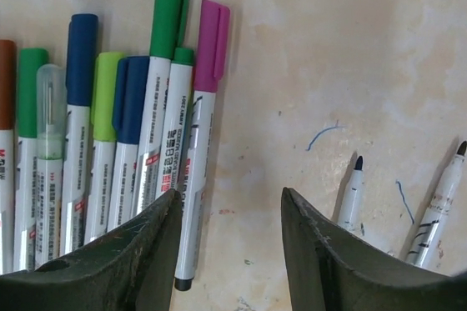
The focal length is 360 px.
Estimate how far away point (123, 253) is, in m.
0.08
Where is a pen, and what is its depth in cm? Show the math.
Location: (215, 12)
Opposite edges: (187, 289), (216, 2)
Size in pixels = √((216 − 187)² + (289 − 2)²) = 288 px
True size ≈ 13.9 cm
Depth = focal length × true size ÷ size in pixels = 360 × 13.9 ÷ 288 = 17.4 cm
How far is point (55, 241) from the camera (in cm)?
17.8
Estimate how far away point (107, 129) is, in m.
0.17
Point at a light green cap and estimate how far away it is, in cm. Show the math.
Location: (107, 60)
Opposite edges: (101, 140), (111, 52)
Size in pixels = √((111 − 101)² + (140 − 52)²) = 89 px
True size ≈ 4.1 cm
Depth = focal length × true size ÷ size in pixels = 360 × 4.1 ÷ 89 = 16.6 cm
